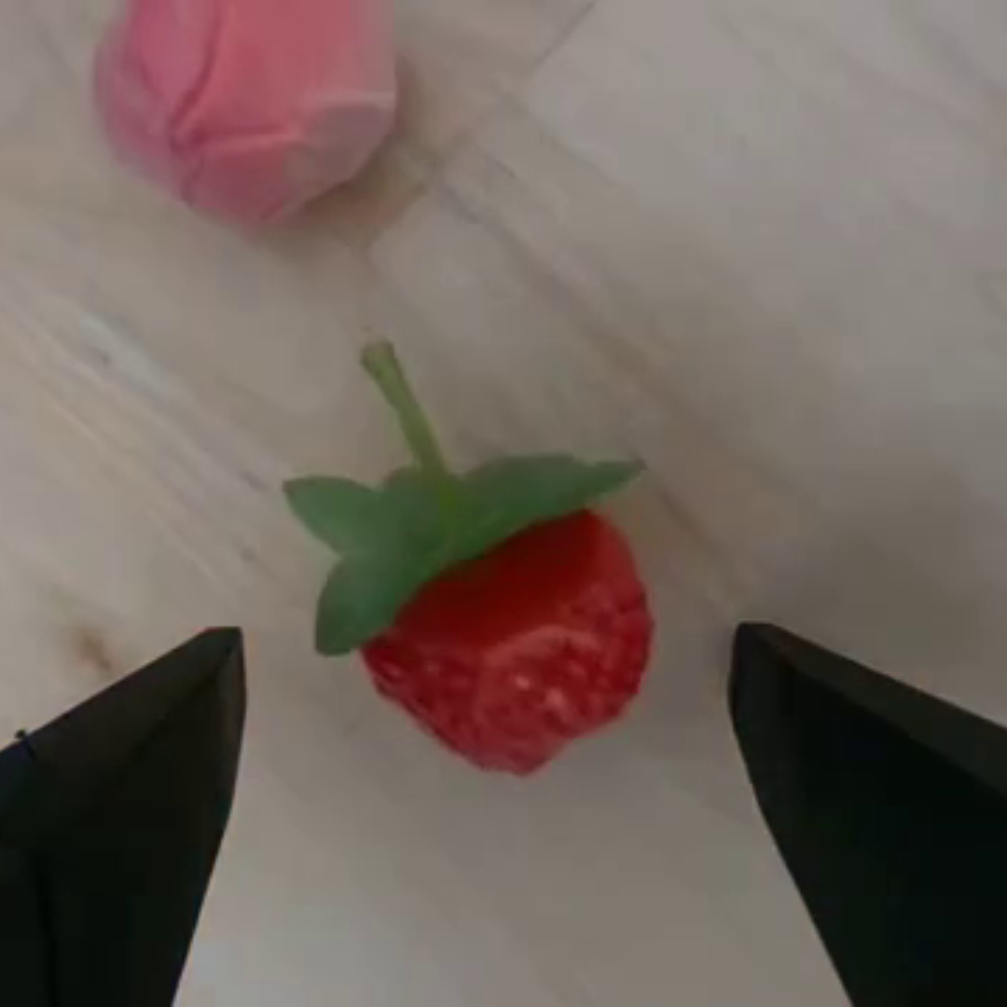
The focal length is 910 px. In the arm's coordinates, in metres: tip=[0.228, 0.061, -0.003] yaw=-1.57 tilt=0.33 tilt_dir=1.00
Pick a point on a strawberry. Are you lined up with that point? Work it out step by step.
Strawberry: at (499, 608)
Where the gripper would land: (484, 663)
Error right in the image ≈ 0.003 m
Error up in the image ≈ 0.010 m
Image right, in the arm's axes = (cos(yaw), sin(yaw)) = (cos(-1.57), sin(-1.57)) = (0.001, -1.000)
Image up, in the arm's axes = (-sin(yaw), cos(yaw)) = (1.000, 0.001)
Move = error right × image right + error up × image up = 0.003 × (0.001, -1.000) + 0.010 × (1.000, 0.001) = (0.010, -0.003) m
Goal = tip + move = (0.228, 0.061) + (0.010, -0.003) = (0.238, 0.058) m
Length of the move = √(0.010² + (-0.003)²) = 0.010 m
Lined up (within 0.02 m)? 0.010 < 0.02, so yes
